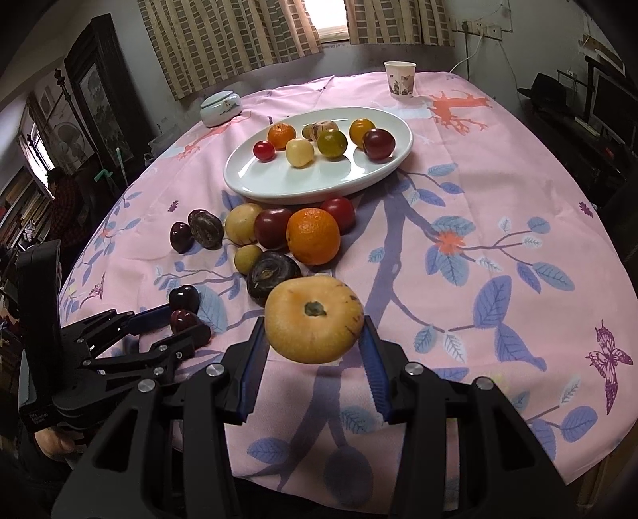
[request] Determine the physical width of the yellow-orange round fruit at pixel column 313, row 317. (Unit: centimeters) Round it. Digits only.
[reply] 4
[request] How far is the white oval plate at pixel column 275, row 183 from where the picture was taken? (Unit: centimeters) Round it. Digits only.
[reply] 29
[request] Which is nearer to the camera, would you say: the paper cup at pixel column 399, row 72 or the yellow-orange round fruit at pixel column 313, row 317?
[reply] yellow-orange round fruit
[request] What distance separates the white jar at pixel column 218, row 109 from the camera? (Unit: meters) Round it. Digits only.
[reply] 0.57
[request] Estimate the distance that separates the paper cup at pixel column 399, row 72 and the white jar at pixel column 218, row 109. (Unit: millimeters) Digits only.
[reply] 497
